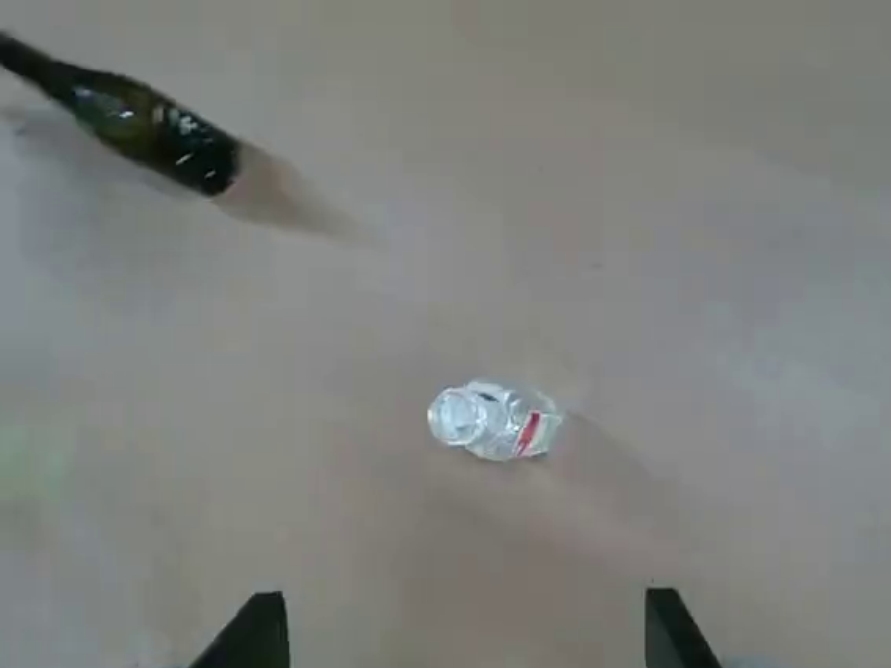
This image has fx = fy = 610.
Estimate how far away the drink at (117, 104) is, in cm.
68.2
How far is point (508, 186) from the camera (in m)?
0.65
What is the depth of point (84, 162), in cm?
87.5
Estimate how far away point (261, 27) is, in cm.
78.7
